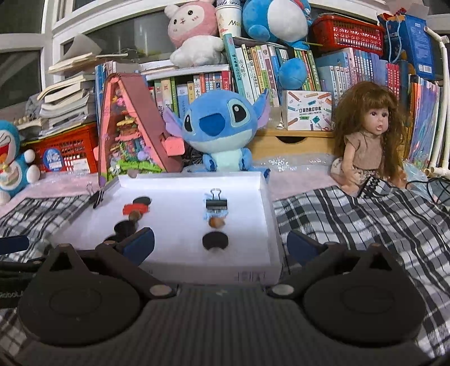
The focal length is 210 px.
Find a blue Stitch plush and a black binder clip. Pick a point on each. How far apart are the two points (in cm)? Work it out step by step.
Blue Stitch plush: pixel (219, 124), depth ≈ 34.9 cm
Black binder clip: pixel (214, 205), depth ≈ 31.5 cm
Gap across the image ≈ 13.3 cm
Depth gap = 34.9 - 31.5 = 3.4 cm
Total distance = sqrt(gap across the image^2 + depth gap^2) = sqrt(13.3^2 + 3.4^2) = 13.7 cm
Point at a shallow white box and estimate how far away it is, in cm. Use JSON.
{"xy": [252, 257], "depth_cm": 23.1}
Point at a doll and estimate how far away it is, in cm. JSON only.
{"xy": [369, 120], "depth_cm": 32.8}
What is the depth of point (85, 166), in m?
0.487
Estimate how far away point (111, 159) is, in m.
0.406
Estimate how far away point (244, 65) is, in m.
0.464
